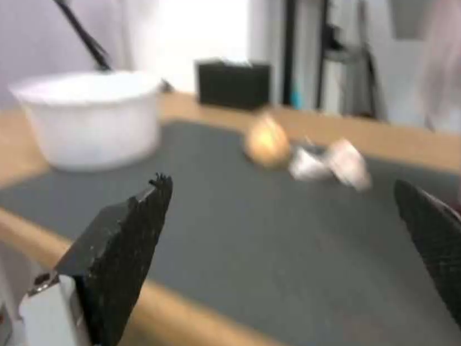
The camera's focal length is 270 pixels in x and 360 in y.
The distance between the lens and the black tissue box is 31in.
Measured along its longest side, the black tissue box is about 9in.
